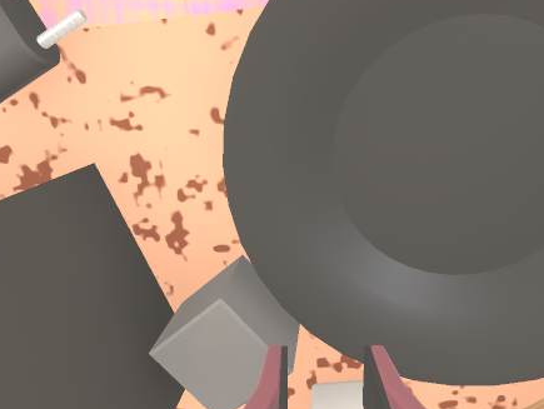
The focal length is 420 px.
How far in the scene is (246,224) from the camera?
0.466 ft

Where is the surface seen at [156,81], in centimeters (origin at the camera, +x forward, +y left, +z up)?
(15.3, 4.1, 4.4)

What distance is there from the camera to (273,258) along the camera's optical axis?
14.6 centimetres

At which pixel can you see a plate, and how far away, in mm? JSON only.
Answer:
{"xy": [430, 163], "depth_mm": 144}

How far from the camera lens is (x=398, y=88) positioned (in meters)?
0.138

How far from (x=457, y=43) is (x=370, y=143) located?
0.041m

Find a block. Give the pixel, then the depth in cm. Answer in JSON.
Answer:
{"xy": [225, 338], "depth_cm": 14.0}

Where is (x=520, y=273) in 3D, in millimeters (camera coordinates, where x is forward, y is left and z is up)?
(149, -89, -25)

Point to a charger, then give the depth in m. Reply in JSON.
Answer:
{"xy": [9, 35], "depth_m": 0.136}

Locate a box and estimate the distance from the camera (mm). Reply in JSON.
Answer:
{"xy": [63, 322], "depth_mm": 126}

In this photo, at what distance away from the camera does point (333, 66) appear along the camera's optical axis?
13.5 centimetres

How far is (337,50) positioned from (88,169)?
0.327 ft

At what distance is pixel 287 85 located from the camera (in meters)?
0.133

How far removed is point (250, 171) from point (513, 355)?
11.1 centimetres

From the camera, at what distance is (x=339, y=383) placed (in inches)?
6.96

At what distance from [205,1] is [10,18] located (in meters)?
0.061

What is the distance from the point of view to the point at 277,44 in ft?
0.412

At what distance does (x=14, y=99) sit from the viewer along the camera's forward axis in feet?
0.536
